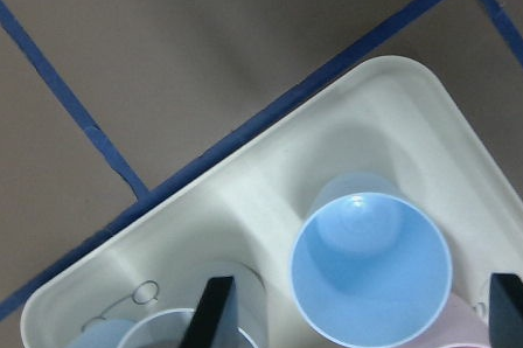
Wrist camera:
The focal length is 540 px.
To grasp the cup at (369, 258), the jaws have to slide right.
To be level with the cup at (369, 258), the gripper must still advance 168 millimetres.
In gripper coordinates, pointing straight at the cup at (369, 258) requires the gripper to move down.
